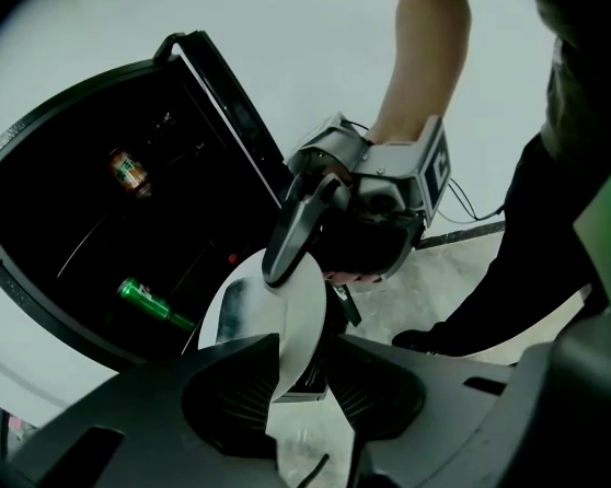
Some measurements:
point x=396, y=295 distance to camera: 74.0 cm
point x=196, y=155 depth: 24.7 cm
point x=278, y=115 depth from viewpoint: 47.4 cm
depth at point x=402, y=164: 9.2 cm
